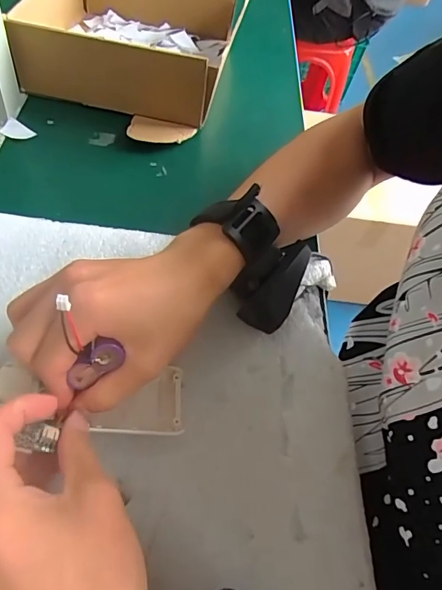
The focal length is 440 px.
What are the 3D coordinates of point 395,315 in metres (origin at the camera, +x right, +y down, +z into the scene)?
(0.101, 0.012, 0.266)

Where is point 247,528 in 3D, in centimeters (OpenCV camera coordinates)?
(1.4, 12.9, 24.7)

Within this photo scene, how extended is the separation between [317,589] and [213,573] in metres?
0.054

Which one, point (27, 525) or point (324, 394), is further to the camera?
point (324, 394)

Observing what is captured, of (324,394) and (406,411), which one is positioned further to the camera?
(324,394)

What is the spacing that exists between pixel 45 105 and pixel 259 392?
0.364m

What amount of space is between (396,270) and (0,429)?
1041mm

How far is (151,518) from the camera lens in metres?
0.243

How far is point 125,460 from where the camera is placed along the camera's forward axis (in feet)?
0.830

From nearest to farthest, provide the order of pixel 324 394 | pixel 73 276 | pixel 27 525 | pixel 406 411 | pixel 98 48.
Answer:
pixel 27 525
pixel 73 276
pixel 406 411
pixel 324 394
pixel 98 48

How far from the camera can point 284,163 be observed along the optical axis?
337mm

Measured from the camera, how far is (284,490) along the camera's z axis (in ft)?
0.854

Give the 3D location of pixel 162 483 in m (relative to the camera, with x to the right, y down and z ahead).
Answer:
(-0.035, 0.108, 0.252)

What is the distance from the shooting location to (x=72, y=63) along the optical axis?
1.312 ft

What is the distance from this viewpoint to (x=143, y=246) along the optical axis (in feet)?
1.102

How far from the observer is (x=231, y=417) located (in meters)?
0.280

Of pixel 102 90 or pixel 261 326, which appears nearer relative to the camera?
pixel 261 326

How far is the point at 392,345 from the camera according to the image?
0.262m

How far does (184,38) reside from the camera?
51.7 cm

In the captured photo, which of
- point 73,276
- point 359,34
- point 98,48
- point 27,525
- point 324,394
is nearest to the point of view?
point 27,525

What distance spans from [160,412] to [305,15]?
1.176m

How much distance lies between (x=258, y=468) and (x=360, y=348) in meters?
0.140

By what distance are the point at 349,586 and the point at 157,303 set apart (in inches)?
7.04
